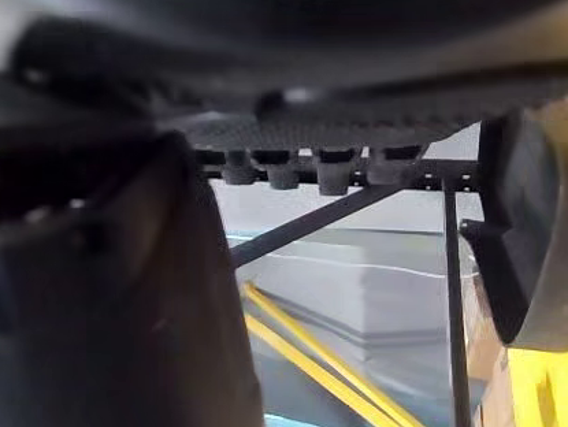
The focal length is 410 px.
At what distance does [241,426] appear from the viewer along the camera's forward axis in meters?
0.067

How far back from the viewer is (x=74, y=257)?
0.149ft

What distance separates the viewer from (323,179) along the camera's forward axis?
14.3cm

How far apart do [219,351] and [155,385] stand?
12 mm

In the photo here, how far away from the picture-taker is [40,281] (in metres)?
0.044

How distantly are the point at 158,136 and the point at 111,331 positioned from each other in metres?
0.028

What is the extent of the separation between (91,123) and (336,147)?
4.2 centimetres

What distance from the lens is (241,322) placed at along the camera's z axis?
7.1 centimetres

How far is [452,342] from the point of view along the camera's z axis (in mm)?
565

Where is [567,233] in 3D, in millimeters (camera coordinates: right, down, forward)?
(135, 10, 202)

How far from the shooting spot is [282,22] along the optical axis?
52mm

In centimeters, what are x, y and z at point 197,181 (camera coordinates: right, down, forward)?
(-1.4, -0.5, 6.5)

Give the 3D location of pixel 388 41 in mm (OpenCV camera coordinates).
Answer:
(14, -22, 55)

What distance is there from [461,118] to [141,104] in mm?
54

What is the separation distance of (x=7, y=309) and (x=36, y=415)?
0.013 meters

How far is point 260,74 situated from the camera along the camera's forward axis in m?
0.056

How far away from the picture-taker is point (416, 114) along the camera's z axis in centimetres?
7.0
